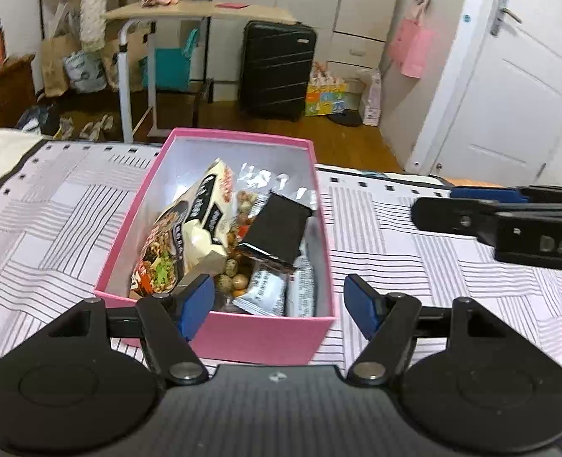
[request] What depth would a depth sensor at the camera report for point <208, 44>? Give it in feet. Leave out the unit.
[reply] 5
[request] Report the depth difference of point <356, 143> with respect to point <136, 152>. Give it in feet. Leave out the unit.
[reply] 4
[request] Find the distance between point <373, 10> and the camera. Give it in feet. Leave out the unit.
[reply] 5
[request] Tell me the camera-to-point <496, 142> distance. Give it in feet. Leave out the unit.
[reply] 4
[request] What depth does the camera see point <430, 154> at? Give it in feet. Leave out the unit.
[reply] 5
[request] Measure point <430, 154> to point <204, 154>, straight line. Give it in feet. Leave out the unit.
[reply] 4
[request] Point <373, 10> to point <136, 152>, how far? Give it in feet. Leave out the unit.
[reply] 5
